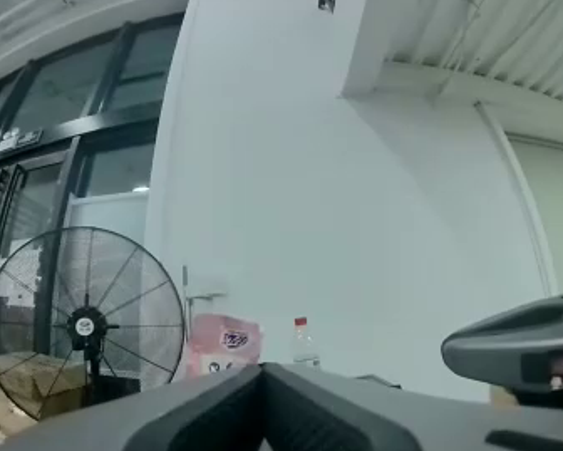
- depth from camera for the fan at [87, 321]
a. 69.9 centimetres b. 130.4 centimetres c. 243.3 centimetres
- a
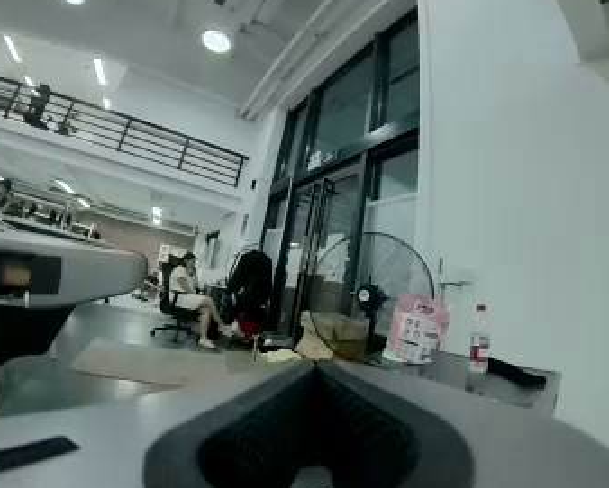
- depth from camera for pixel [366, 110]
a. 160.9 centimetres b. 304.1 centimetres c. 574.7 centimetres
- b
